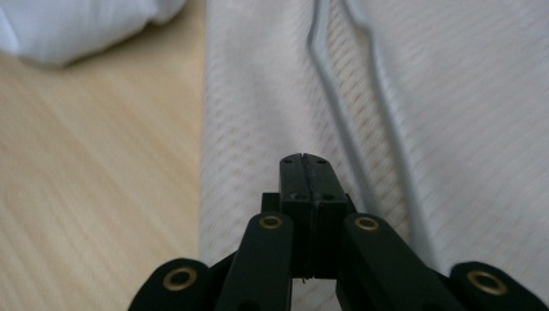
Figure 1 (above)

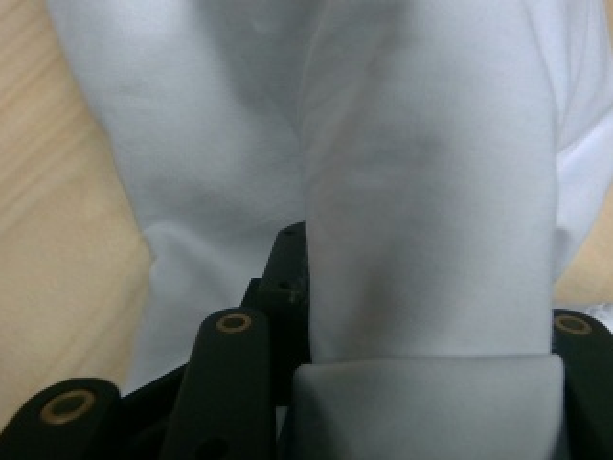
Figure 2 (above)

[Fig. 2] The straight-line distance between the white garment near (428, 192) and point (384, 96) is 18 millimeters.
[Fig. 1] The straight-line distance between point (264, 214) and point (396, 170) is 82 millimeters.
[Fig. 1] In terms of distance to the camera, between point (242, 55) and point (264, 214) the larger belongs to point (242, 55).
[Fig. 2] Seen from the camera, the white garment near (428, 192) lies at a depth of 63 millimeters.
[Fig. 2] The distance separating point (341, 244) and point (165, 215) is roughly 61 millimeters.
